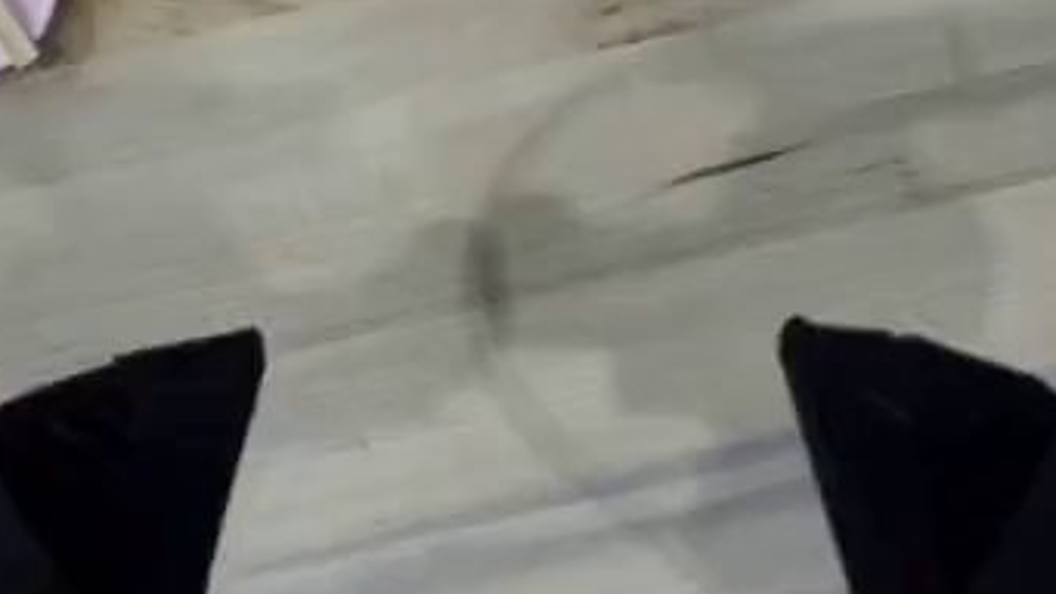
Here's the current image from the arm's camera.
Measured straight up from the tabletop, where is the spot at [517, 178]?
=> Measured up from the tabletop, the spot at [517, 178] is at 0.0 centimetres.
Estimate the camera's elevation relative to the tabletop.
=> The lens's height over the tabletop is 46.4 centimetres.
